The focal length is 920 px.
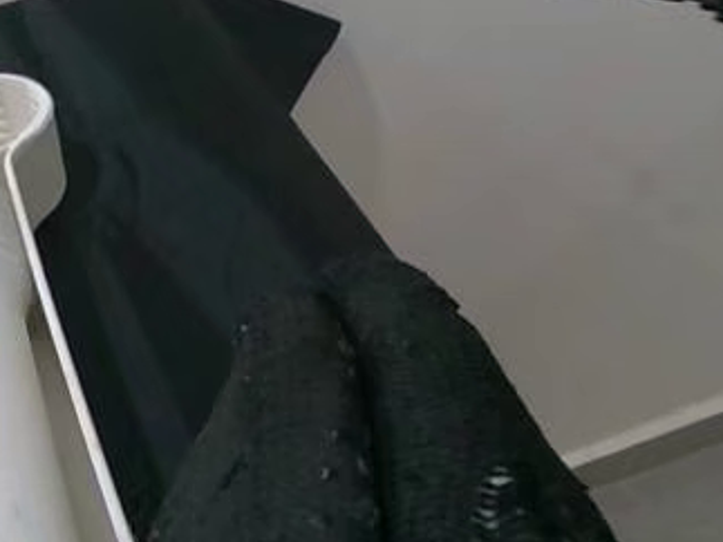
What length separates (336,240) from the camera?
0.272 m

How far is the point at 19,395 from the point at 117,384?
0.049 metres

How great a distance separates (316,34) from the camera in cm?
46.0

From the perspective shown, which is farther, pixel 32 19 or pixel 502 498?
pixel 32 19

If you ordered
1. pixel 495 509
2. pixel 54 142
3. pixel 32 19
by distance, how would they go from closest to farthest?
pixel 495 509 < pixel 54 142 < pixel 32 19

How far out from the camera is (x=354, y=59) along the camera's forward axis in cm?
49.5

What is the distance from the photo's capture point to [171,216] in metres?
0.281

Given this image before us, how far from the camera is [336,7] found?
47.2cm

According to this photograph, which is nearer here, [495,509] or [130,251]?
[495,509]

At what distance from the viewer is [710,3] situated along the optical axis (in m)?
0.145

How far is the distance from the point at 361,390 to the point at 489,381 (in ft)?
0.033

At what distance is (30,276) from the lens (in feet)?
0.695

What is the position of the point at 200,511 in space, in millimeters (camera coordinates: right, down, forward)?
(-11, 16, 62)

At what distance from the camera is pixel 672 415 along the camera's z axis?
0.914m

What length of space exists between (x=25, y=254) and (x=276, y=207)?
0.292ft

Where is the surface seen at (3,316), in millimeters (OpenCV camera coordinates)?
(-79, 10, 195)

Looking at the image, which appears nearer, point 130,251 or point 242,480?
point 242,480

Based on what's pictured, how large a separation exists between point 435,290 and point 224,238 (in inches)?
7.39

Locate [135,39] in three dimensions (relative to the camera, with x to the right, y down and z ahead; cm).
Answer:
(-9.7, -9.9, 37.8)

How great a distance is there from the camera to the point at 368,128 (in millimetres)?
530

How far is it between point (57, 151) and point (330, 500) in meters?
0.225

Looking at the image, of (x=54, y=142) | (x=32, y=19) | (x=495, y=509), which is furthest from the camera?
(x=32, y=19)
